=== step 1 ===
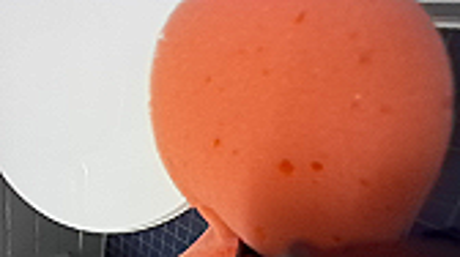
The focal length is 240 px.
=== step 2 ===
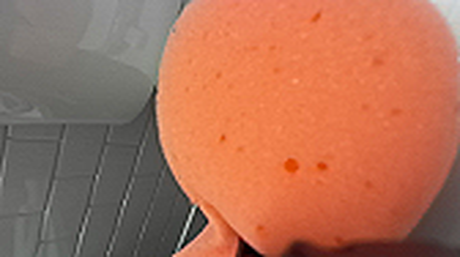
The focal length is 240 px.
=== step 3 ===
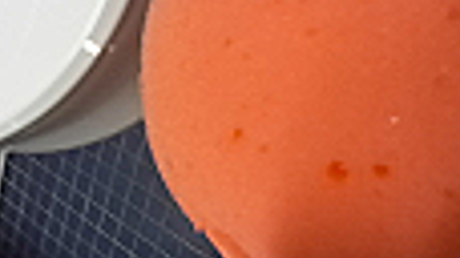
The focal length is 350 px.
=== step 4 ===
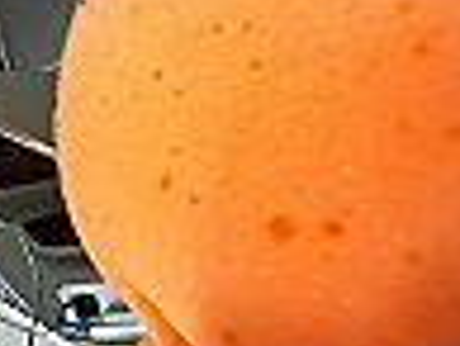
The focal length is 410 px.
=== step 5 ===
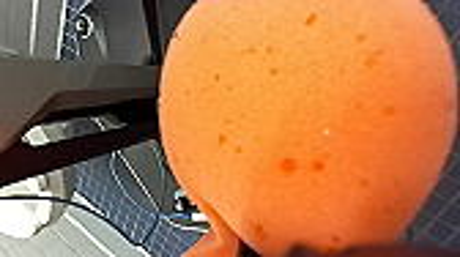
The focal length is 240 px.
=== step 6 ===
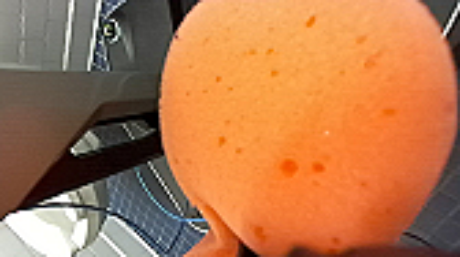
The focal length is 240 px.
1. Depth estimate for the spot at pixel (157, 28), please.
0.497 metres
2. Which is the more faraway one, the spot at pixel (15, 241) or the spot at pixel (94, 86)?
The spot at pixel (15, 241)
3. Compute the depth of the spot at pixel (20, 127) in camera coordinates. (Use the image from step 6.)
0.136 metres
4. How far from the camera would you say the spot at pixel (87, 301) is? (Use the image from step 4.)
0.457 metres
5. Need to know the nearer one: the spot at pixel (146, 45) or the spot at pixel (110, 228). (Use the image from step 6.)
The spot at pixel (146, 45)
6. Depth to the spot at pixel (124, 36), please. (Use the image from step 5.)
0.504 metres
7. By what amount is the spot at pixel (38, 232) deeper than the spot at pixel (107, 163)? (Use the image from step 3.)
0.142 metres
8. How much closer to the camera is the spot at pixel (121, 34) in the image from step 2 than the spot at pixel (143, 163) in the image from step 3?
0.468 metres
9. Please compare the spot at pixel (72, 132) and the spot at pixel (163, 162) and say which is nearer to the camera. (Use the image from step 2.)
The spot at pixel (72, 132)
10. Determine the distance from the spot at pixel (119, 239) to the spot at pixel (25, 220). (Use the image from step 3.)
0.325 metres
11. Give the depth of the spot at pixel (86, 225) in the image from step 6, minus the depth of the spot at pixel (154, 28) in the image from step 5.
0.098 metres
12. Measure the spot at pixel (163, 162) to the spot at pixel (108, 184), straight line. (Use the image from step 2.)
0.134 metres
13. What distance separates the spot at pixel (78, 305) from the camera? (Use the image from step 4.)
0.462 metres
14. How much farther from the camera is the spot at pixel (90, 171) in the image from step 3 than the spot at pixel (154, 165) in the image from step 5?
0.317 metres
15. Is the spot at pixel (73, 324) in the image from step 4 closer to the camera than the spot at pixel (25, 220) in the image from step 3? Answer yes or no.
Yes
